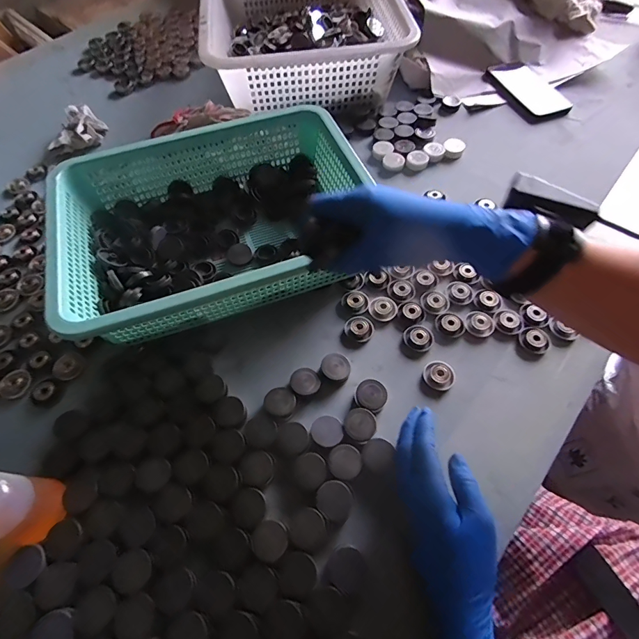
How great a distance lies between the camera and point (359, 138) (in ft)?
2.203

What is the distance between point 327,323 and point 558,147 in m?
0.538

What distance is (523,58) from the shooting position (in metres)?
0.785

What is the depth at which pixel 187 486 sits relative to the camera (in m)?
0.371

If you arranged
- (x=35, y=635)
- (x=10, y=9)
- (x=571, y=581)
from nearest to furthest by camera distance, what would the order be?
(x=35, y=635) < (x=571, y=581) < (x=10, y=9)

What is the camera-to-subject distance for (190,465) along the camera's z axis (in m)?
0.381

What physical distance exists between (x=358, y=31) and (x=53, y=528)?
84.0 centimetres

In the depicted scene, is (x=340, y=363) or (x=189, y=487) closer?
(x=189, y=487)

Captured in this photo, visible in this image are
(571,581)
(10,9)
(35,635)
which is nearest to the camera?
(35,635)

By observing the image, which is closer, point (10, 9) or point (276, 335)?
point (276, 335)

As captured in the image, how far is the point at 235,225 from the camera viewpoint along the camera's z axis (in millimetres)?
534

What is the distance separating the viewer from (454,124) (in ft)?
2.220

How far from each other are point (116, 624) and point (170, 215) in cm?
44.7

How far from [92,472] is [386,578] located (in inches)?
11.55

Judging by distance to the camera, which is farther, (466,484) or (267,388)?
(267,388)

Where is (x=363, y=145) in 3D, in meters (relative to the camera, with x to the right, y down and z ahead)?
(0.075, -0.295, 0.661)

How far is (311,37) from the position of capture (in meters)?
0.691

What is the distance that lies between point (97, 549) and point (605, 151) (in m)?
0.929

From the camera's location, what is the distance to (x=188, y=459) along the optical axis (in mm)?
384

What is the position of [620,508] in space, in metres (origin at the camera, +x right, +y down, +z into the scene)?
(0.612, 0.384, 0.791)

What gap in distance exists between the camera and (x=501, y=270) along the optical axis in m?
0.307

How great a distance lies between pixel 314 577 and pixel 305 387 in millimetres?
170

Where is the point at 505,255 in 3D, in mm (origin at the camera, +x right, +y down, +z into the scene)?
(142, -48, 296)
